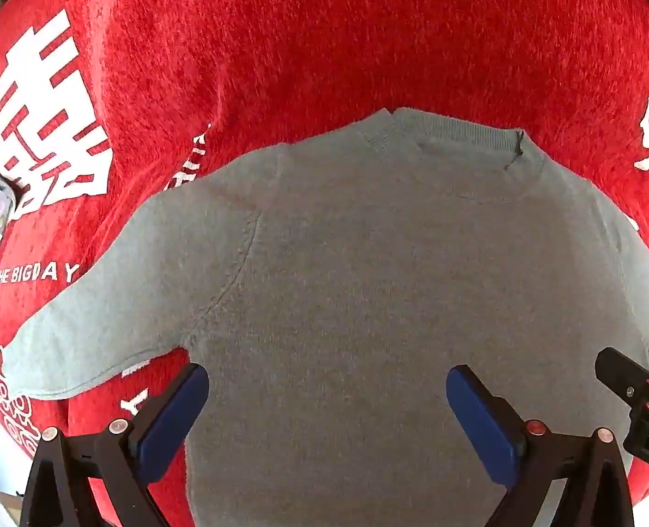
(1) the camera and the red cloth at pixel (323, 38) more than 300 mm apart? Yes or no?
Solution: no
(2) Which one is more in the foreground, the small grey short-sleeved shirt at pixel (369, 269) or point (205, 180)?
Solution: the small grey short-sleeved shirt at pixel (369, 269)
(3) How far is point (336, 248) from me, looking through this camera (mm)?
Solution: 190 mm
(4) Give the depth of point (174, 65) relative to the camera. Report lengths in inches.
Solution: 7.1 in
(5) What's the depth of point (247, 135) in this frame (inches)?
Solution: 9.8 in
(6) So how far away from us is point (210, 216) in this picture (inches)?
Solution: 8.1 in
